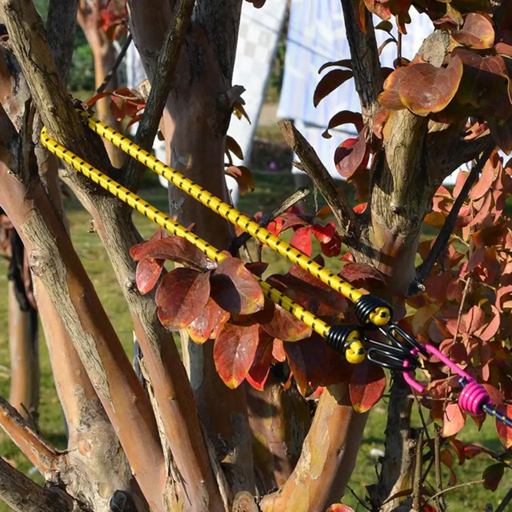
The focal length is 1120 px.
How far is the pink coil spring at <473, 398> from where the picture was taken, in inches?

About 30.2 in

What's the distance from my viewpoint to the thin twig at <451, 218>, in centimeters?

About 96.8 cm

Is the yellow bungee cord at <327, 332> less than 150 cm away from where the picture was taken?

Yes

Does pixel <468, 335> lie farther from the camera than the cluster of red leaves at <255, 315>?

Yes

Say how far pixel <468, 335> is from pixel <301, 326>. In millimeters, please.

About 227 mm

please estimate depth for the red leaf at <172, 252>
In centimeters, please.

About 81.3 cm

